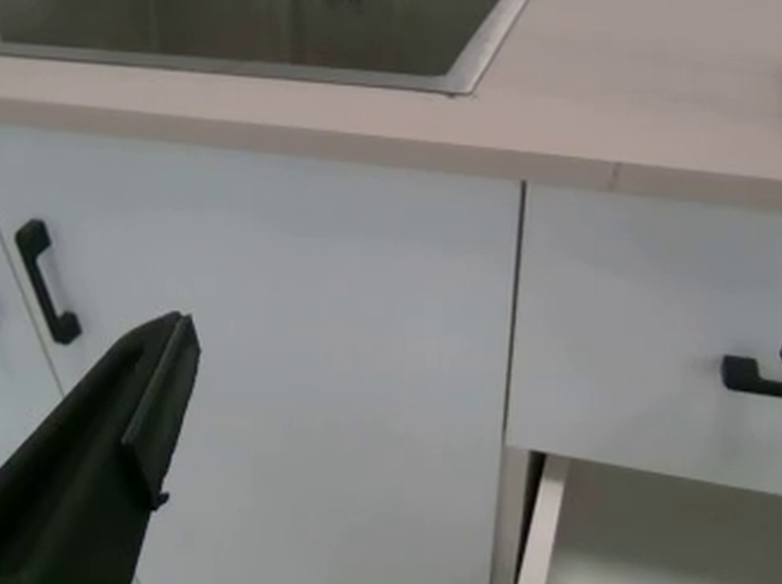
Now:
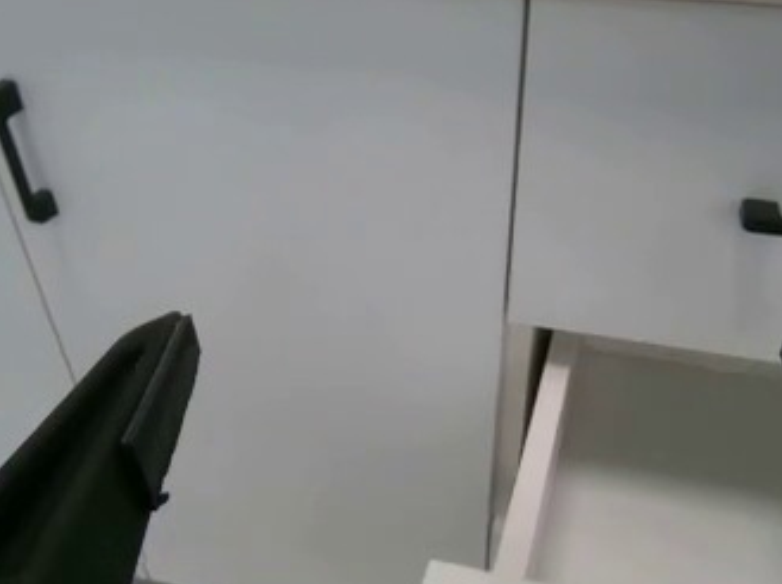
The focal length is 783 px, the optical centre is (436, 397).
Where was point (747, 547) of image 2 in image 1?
out of view
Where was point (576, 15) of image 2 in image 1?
[570, 204]
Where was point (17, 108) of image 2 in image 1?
[46, 244]
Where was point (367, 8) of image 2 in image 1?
[376, 184]
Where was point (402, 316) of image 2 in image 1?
[407, 436]
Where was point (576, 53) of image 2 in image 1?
[570, 231]
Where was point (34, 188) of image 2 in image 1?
[59, 312]
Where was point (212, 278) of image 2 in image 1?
[228, 395]
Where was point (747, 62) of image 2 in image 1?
[727, 247]
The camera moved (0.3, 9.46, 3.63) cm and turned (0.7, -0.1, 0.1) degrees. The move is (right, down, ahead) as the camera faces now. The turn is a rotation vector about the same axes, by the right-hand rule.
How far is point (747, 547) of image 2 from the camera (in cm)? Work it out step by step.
In image 1: out of view, so can't triangulate
Depth by eye ≈ 61.0 cm
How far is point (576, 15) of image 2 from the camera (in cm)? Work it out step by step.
In image 1: (570, 204)
Lens distortion: small
Without the rotation = (570, 204) rotated by (-0.7, 0.1, -0.1) degrees = (571, 214)
Parallax in y = 214 - 15 = 199 px
Pixels from centre = 214 - 397 = -183 px
Depth = (focal length · move down - pixels from centre · move ahead) / parallax = (783 · 9.46 - (-183) · 3.63) / 199 = (7407.18 - (-664.29)) / 199 = 8071.47 / 199 = 40.6 cm
